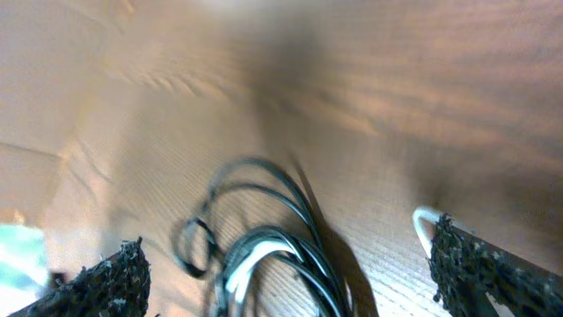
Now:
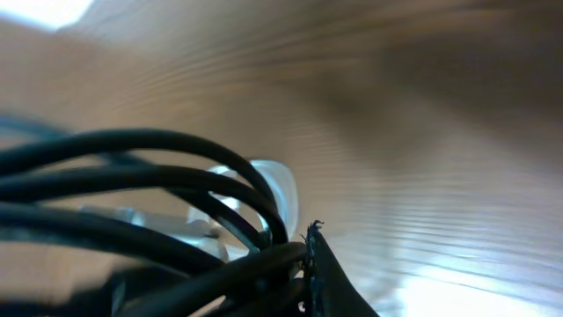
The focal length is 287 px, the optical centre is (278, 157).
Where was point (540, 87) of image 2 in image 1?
[525, 253]
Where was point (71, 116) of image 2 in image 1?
[104, 50]
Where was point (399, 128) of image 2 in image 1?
[361, 215]
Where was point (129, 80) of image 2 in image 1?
[159, 38]
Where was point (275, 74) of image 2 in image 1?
[275, 95]
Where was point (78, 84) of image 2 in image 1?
[121, 22]
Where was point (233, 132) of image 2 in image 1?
[217, 135]
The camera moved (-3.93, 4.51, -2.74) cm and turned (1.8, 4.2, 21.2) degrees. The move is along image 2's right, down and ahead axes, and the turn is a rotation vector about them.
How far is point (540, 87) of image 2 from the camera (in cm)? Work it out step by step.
In image 1: (525, 253)
Lens distortion: small
Corrected for the turn = (525, 253) rotated by (-1.8, -4.2, -21.2) degrees = (510, 169)
Shift in y = 169 - 87 = 82 px
Pixels from centre = 169 - 157 = 12 px
Depth = (focal length · move down - pixels from centre · move ahead) / shift = (287 · 4.51 - 12 · (-2.74)) / 82 = (1294.37 - (-32.88)) / 82 = 1327.25 / 82 = 16.2 cm
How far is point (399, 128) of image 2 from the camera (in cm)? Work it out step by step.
In image 1: (361, 215)
Lens distortion: small
Corrected for the turn = (361, 215) rotated by (-1.8, -4.2, -21.2) degrees = (356, 193)
Shift in y = 193 - 128 = 65 px
Pixels from centre = 193 - 157 = 36 px
Depth = (focal length · move down - pixels from centre · move ahead) / shift = (287 · 4.51 - 36 · (-2.74)) / 65 = (1294.37 - (-98.64)) / 65 = 1393.01 / 65 = 21.4 cm
